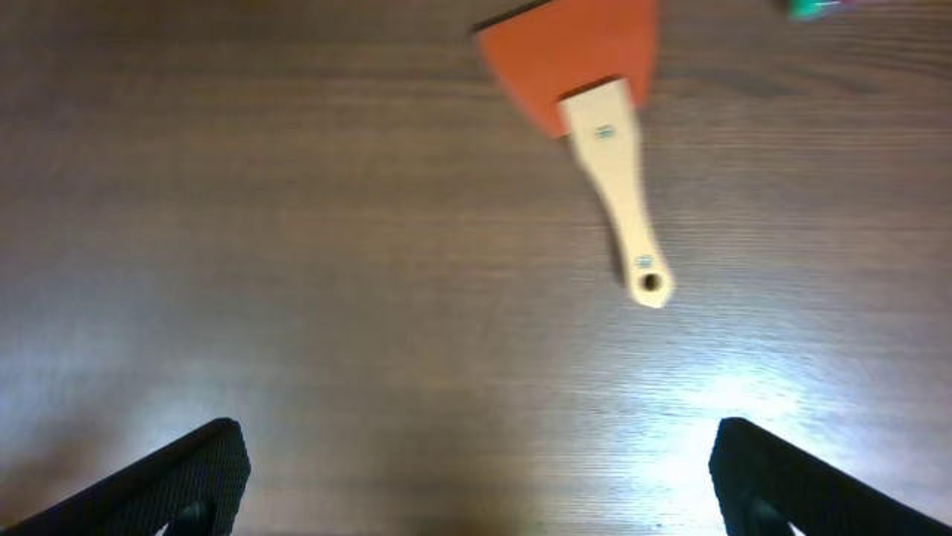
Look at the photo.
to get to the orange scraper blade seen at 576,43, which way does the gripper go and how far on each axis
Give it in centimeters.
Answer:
Right 5.6 centimetres / up 7.3 centimetres / forward 21.9 centimetres.
